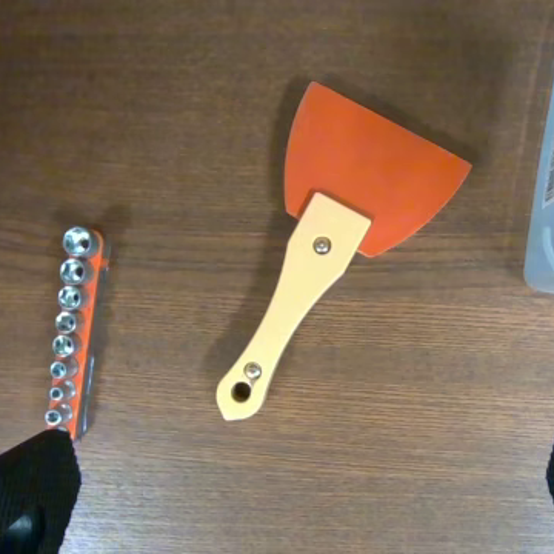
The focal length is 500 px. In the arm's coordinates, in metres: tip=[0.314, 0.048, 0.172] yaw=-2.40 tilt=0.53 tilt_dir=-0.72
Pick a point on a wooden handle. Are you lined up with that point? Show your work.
Wooden handle: pixel (339, 231)
Going straight down, the gripper lands at: (335, 364)
Error right in the picture ≈ 0.003 m
Error up in the picture ≈ 0.071 m
Picture right, in the arm's axes = (cos(yaw), sin(yaw)) = (cos(-2.40), sin(-2.40)) = (-0.737, -0.675)
Picture up, in the arm's axes = (-sin(yaw), cos(yaw)) = (0.675, -0.737)
Move = error right × picture right + error up × picture up = 0.003 × (-0.737, -0.675) + 0.071 × (0.675, -0.737) = (0.046, -0.054) m
New position = tip + move = (0.314, 0.048) + (0.046, -0.054) = (0.360, -0.006) m
Length of the move = √(0.046² + (-0.054)²) = 0.071 m
Lined up (within 0.02 m)? 0.071 ≥ 0.02, so no
